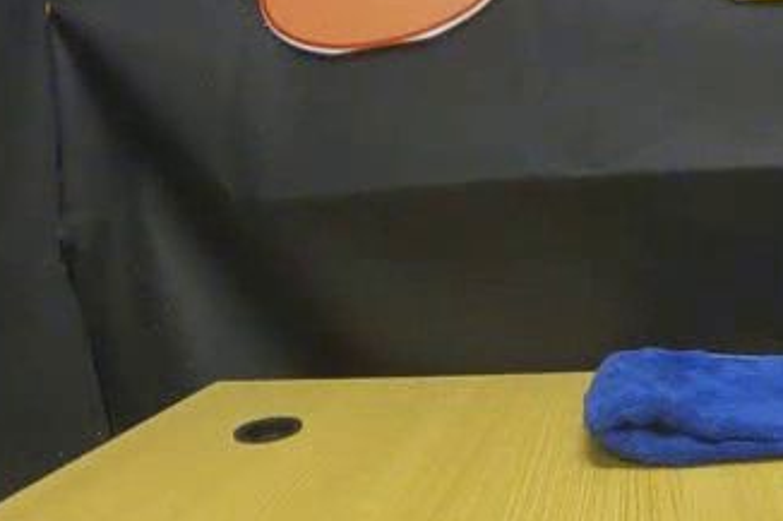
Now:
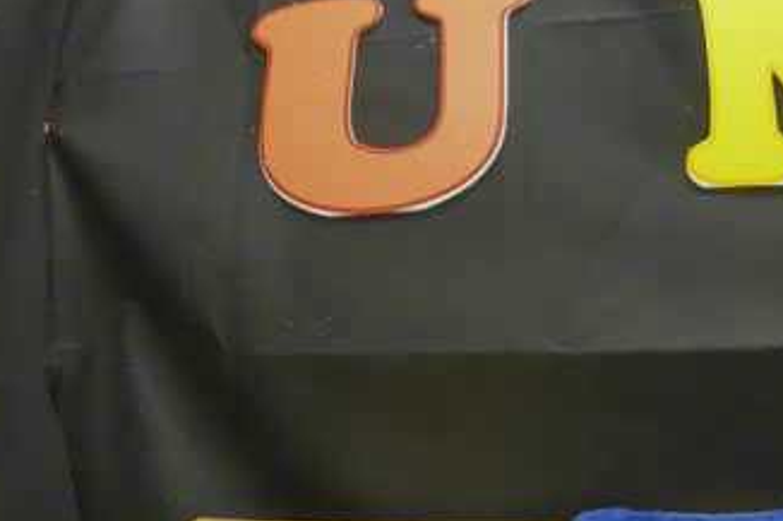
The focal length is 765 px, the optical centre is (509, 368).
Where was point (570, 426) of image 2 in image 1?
[603, 265]
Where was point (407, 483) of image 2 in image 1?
[429, 336]
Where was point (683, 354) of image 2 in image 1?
[725, 181]
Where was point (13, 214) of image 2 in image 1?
[17, 96]
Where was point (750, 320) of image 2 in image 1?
out of view
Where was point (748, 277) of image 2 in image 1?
out of view
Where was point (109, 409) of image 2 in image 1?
[126, 282]
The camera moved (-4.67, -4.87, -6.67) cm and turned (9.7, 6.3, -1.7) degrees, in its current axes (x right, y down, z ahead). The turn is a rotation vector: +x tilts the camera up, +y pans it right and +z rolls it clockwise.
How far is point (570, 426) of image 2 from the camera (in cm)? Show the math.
Same point in image 1: (603, 265)
Lens distortion: too large to triangulate
Depth ≈ 69.3 cm
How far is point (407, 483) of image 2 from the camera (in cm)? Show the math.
Same point in image 1: (429, 336)
Lens distortion: too large to triangulate
Depth ≈ 73.0 cm
